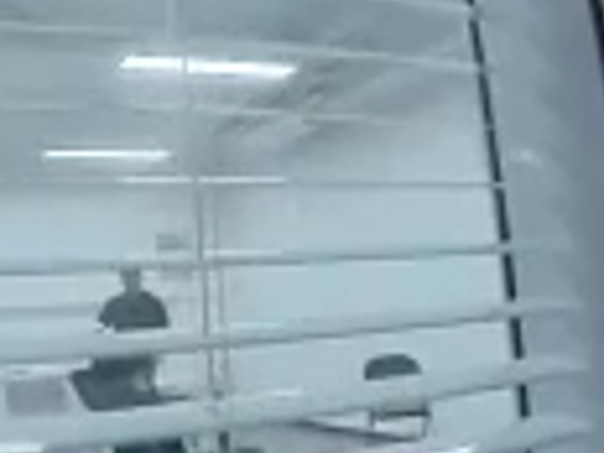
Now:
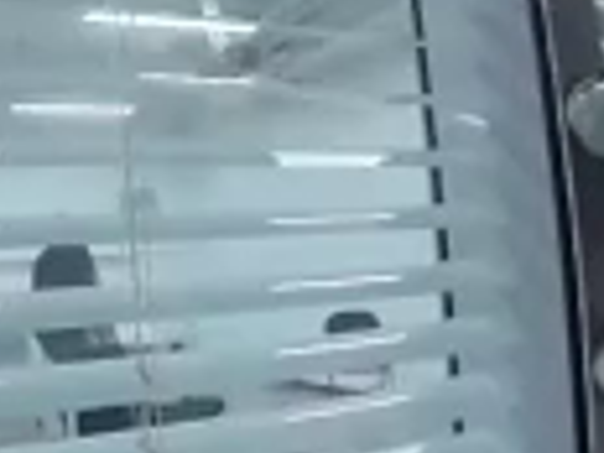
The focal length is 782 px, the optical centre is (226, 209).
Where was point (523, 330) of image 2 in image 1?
[569, 378]
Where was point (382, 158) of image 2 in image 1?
[425, 205]
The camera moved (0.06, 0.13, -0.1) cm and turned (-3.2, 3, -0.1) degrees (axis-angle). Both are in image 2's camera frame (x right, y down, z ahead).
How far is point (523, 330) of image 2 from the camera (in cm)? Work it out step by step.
Same point in image 1: (569, 378)
Lens distortion: too large to triangulate
Depth ≈ 27.9 cm
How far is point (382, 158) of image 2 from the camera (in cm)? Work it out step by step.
Same point in image 1: (425, 205)
Lens distortion: small
Without the rotation = (425, 205) rotated by (3.2, -3, 0.1) degrees = (382, 162)
Parallax in y = 162 − 158 = 4 px, too small to triangulate
Depth ≈ 26.4 cm
